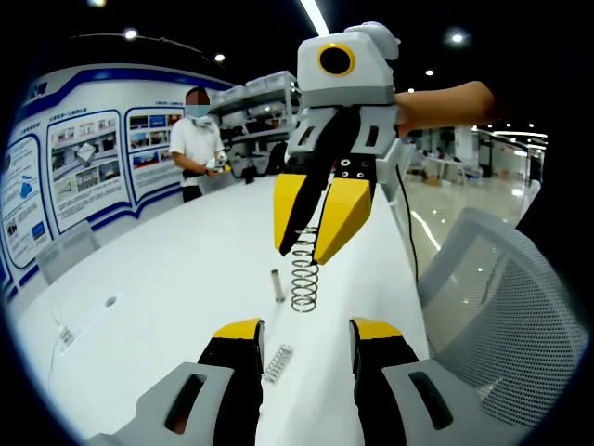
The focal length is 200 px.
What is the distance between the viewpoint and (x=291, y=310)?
278 mm

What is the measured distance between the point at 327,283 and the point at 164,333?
0.29 m

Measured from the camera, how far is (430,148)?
456.6 cm

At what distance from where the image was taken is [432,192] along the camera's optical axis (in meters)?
3.48

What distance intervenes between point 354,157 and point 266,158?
2.60m

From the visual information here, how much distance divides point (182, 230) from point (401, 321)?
2.383 ft

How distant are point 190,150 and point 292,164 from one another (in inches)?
53.53

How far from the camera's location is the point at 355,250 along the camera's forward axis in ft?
1.39

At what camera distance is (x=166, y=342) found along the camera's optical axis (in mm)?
205

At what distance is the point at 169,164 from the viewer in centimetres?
196.6

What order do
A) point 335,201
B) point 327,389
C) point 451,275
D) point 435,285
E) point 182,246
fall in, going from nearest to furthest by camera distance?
1. point 335,201
2. point 327,389
3. point 451,275
4. point 435,285
5. point 182,246

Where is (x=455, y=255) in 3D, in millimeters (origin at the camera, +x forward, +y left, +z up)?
(235, -236, -44)

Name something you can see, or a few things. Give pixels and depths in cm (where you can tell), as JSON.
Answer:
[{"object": "spring", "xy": [304, 276]}, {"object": "upright pin", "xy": [276, 284], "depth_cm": 28.3}]

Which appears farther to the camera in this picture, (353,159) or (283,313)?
(283,313)

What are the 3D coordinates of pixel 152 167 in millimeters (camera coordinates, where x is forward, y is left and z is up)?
(1734, 1755, 700)

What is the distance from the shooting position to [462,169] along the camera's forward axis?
367.2 cm

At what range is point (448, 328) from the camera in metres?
0.20

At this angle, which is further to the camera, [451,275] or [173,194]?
[173,194]
